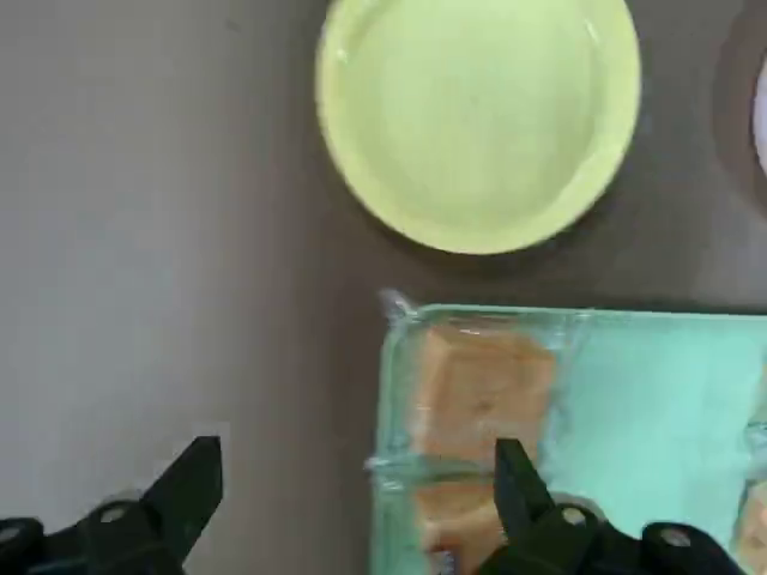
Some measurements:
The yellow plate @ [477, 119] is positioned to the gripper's right.
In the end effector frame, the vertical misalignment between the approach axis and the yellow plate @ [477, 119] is 0.139 m up.
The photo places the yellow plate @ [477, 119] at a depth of 0.278 m.
